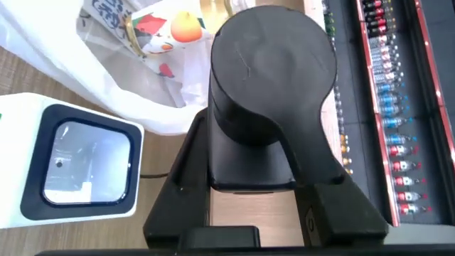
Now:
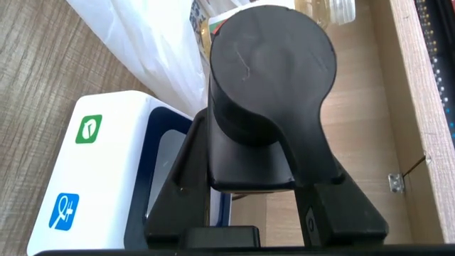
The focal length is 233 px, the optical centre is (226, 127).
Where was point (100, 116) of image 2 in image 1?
[1, 115]
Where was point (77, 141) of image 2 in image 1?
out of view
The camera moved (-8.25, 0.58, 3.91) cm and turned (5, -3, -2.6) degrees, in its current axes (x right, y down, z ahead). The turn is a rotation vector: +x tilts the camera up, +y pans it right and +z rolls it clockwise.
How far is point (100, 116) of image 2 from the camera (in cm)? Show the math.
Match in image 1: (1, 115)
Lens distortion: small
Corrected for the turn = (1, 115) rotated by (-5, 3, 2.6) degrees = (24, 126)
Disparity in x = 24 - 100 = -76 px
Pixels from centre = 24 - 226 = -202 px
Depth = (focal length * move right - pixels from centre * move ahead) / disparity = (233 * (-8.25) - (-202) * 3.91) / (-76) = (-1922.25 - (-789.82)) / (-76) = -1132.43 / (-76) = 14.9 cm
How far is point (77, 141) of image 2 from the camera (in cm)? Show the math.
Match in image 1: out of view, so can't triangulate
Depth by eye ≈ 14.3 cm
